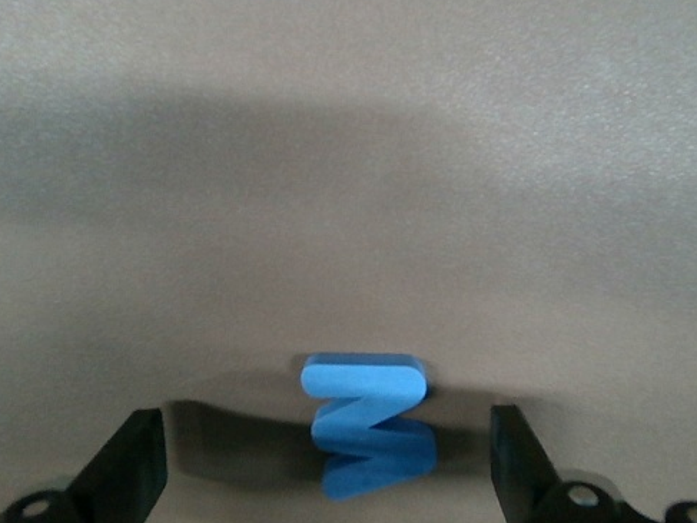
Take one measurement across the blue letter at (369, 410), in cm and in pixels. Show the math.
Actual size ~ 3.5 cm
Edge pixels: (359, 355), (384, 486)
Apparent size = sqrt((384 - 359)**2 + (486 - 355)**2) = 133 px
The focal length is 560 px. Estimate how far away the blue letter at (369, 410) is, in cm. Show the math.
Distance = focal length * actual size / apparent size = 560 * 3.5 / 133 = 14.7 cm
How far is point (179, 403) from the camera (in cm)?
15.0
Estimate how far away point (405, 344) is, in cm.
14.7
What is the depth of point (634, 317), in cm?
14.5
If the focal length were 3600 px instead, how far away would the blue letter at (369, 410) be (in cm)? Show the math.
Distance = focal length * actual size / apparent size = 3600 * 3.5 / 133 = 94.7 cm
